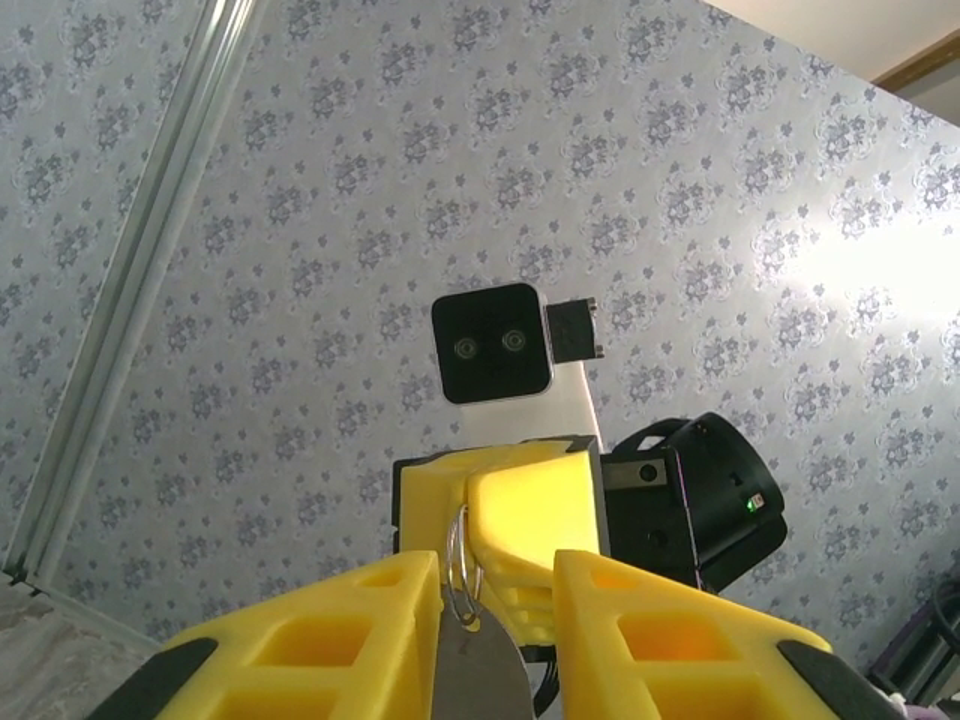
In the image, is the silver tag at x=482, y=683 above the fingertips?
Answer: No.
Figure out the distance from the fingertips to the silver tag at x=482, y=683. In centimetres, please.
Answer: 4.1cm.
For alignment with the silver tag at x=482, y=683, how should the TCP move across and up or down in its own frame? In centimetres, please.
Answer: 0.2cm left / 3.9cm down.
